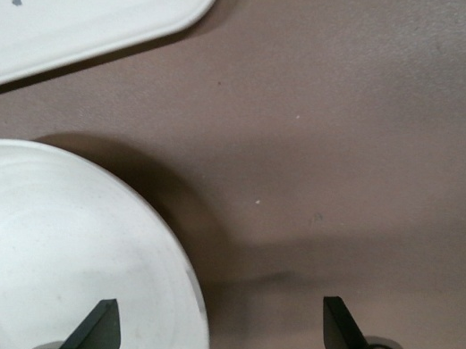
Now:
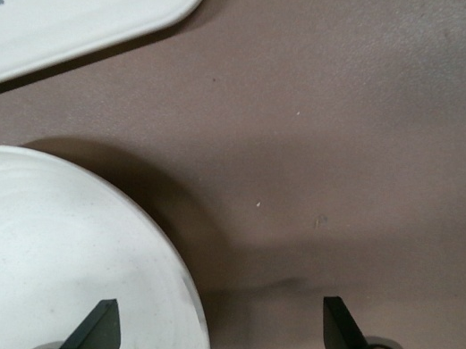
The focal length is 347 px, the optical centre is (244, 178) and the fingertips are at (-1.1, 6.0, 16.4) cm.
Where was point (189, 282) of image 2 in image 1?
[191, 273]
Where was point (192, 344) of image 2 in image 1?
[192, 332]
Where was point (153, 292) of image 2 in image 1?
[156, 282]
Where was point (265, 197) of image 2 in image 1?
[264, 195]
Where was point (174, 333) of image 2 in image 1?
[175, 321]
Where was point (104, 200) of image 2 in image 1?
[111, 193]
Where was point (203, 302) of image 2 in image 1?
[204, 292]
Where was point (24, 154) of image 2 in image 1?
[37, 149]
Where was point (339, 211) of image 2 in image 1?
[334, 210]
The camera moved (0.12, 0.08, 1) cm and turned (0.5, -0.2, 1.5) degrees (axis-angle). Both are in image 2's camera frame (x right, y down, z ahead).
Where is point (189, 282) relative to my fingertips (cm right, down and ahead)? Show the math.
Same point in image 1: (191, 273)
Lens distortion: small
With the camera's turn undone = (191, 273) rotated by (-0.5, 0.2, -1.5) degrees = (195, 278)
Parallax in x = 195 - 189 = 6 px, too small to triangulate
Depth by eye: about 15.4 cm
Right of the camera = (x - centre x) * depth / focal length = (189 - 244) * 15.4 / 347 = -2.4 cm
Down from the camera = (y - centre y) * depth / focal length = (282 - 178) * 15.4 / 347 = 4.6 cm
Offset = (right, down, depth) - fingertips = (-2.4, 4.6, 15.4) - (-1.1, 6.0, 16.4) = (-1.3, -1.4, -1.0) cm
Is that point where the fingertips would close? maybe
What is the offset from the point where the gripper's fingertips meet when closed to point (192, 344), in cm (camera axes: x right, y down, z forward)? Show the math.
Same point in image 1: (192, 332)
Lens distortion: small
With the camera's turn undone = (192, 332) rotated by (-0.5, 0.2, -1.5) degrees = (197, 337)
Parallax in y = 337 - 344 = -7 px, too small to triangulate
Depth by eye: about 17.6 cm
Right of the camera = (x - centre x) * depth / focal length = (192 - 244) * 17.6 / 347 = -2.6 cm
Down from the camera = (y - centre y) * depth / focal length = (344 - 178) * 17.6 / 347 = 8.4 cm
Offset = (right, down, depth) - fingertips = (-2.6, 8.4, 17.6) - (-1.1, 6.0, 16.4) = (-1.5, 2.4, 1.2) cm
Is that point where the fingertips would close? no
